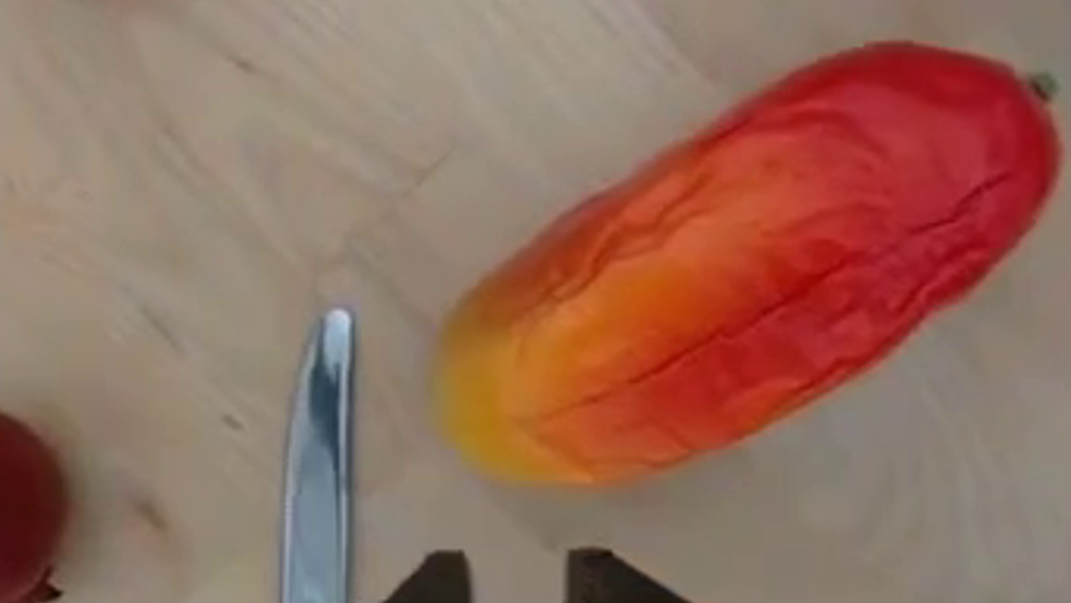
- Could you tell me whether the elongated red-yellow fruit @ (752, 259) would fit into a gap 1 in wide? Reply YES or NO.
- NO
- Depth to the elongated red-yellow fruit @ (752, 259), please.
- about 0.165 m
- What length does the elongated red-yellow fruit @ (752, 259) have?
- about 0.114 m
